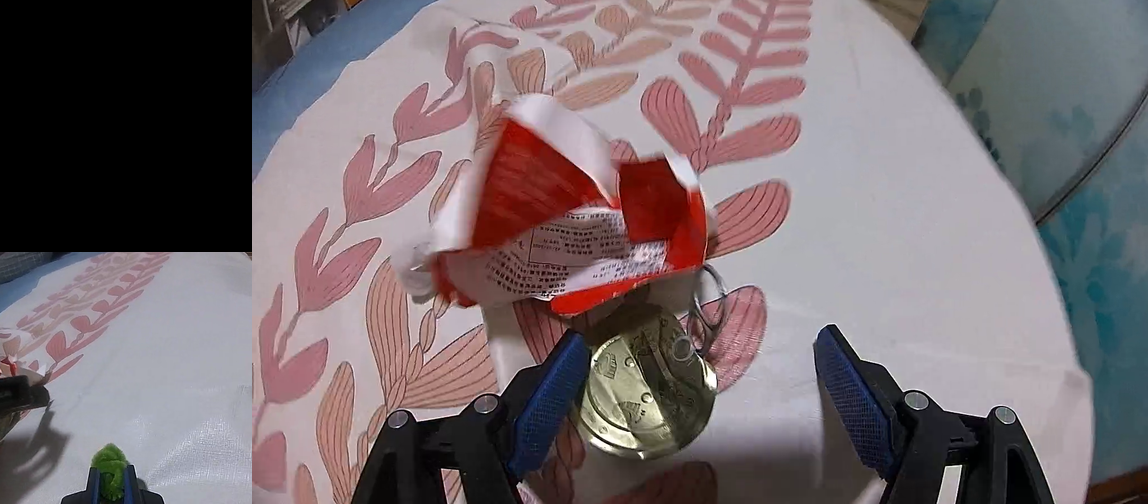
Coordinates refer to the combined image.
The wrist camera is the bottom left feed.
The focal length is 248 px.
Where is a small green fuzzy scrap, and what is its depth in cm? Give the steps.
Position in the image: (109, 467)
Endpoints: (103, 446), (121, 500)
Size in the image = sqrt((121 - 103)^2 + (500 - 446)^2) = 57 px
Real size: about 2.9 cm
Distance = focal length * real size / size in the image = 248 * 2.9 / 57 = 12.6 cm
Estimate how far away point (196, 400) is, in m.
0.146
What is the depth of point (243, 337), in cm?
17.3
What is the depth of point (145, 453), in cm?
13.5
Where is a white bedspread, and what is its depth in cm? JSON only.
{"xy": [210, 387], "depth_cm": 14.8}
